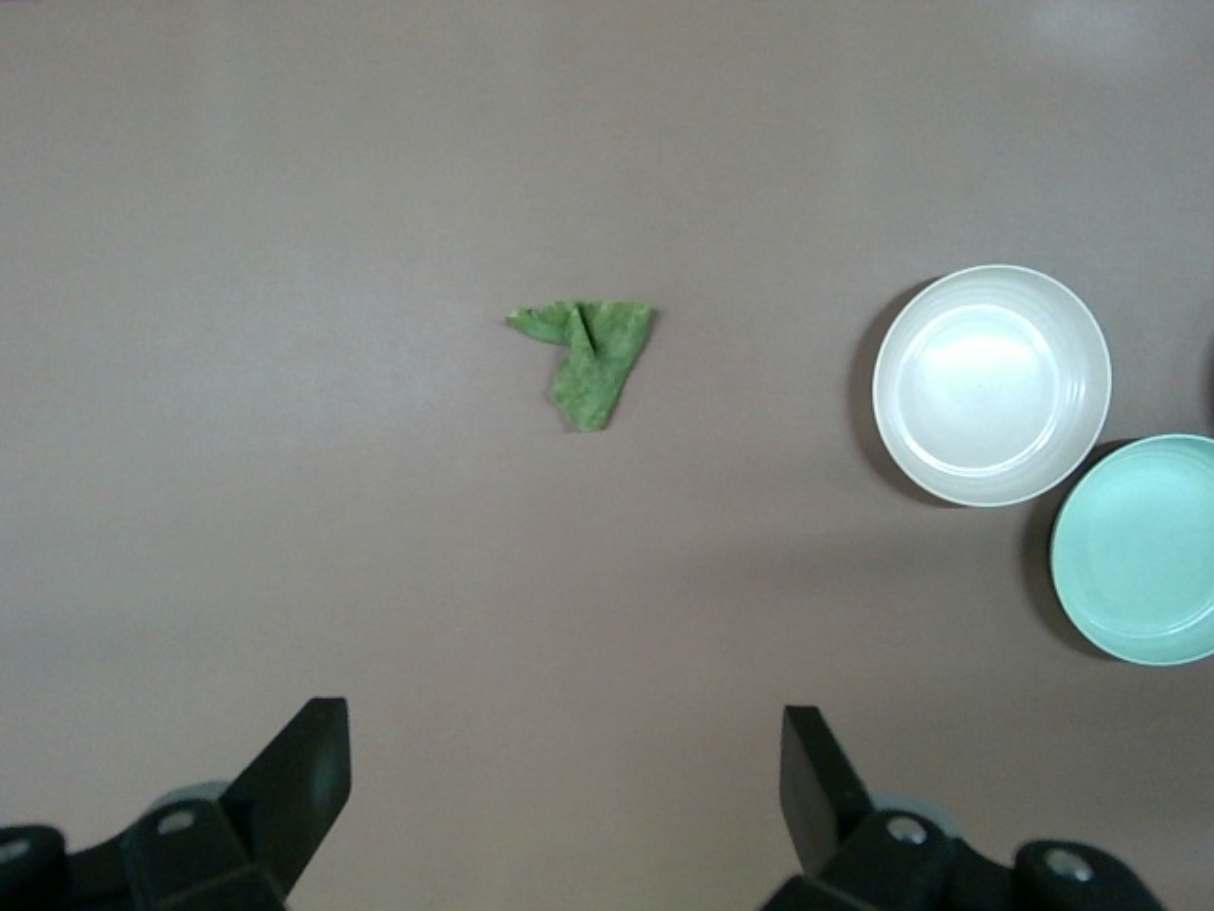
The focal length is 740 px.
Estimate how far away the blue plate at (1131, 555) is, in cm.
63.7
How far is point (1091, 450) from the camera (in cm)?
62.7
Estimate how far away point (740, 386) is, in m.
0.620
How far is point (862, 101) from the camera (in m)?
0.602
